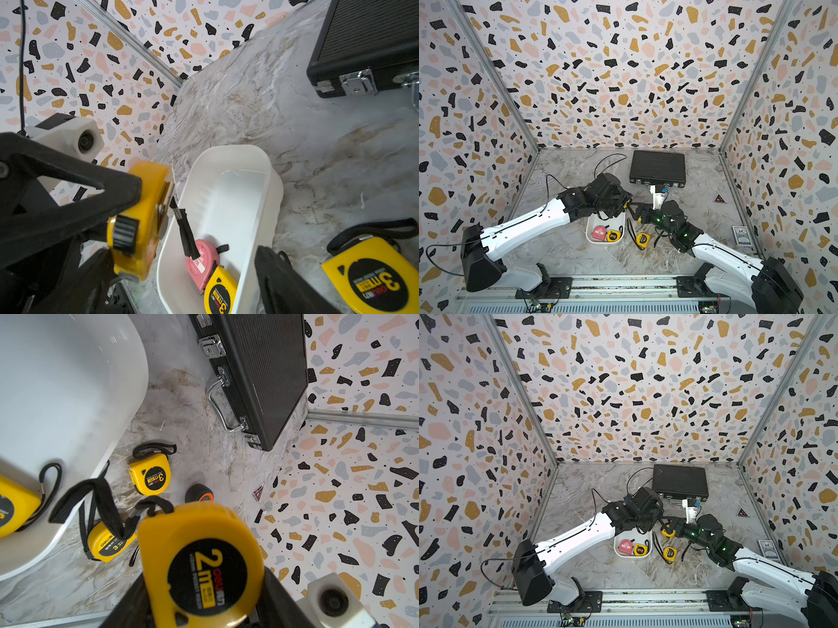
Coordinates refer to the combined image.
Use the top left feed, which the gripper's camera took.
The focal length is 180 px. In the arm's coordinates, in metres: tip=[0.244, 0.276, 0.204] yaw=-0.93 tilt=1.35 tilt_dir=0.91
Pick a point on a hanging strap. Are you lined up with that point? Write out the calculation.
Hanging strap: pixel (185, 237)
Where the gripper would land if lowered straight down: (322, 297)
Offset right in the picture ≈ -0.037 m
Offset up in the picture ≈ 0.028 m
Picture right, in the arm's axes = (cos(yaw), sin(yaw)) = (cos(-0.93), sin(-0.93)) = (0.598, -0.802)
Picture up, in the arm's axes = (-sin(yaw), cos(yaw)) = (0.802, 0.598)
Move = offset right × picture right + offset up × picture up = -0.037 × (0.598, -0.802) + 0.028 × (0.802, 0.598) = (0.000, 0.046) m
Target = tip + move = (0.244, 0.276) + (0.000, 0.046) = (0.244, 0.322) m
Length of the move = √(0.000² + 0.046²) = 0.046 m
Lined up (within 0.02 m)? 0.046 ≥ 0.02, so no
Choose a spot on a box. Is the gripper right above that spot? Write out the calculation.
Box: pixel (275, 190)
Where the gripper would land if lowered straight down: (322, 297)
Offset right in the picture ≈ 0.008 m (as if seen from straight overhead; perspective puts the point's pixel left of the landing spot)
Offset up in the picture ≈ 0.099 m
Picture right, in the arm's axes = (cos(yaw), sin(yaw)) = (cos(-0.93), sin(-0.93)) = (0.598, -0.802)
Picture up, in the arm's axes = (-sin(yaw), cos(yaw)) = (0.802, 0.598)
Move = offset right × picture right + offset up × picture up = 0.008 × (0.598, -0.802) + 0.099 × (0.802, 0.598) = (0.084, 0.053) m
Target = tip + move = (0.244, 0.276) + (0.084, 0.053) = (0.328, 0.329) m
Length of the move = √(0.084² + 0.053²) = 0.099 m
Lined up (within 0.02 m)? 0.099 ≥ 0.02, so no
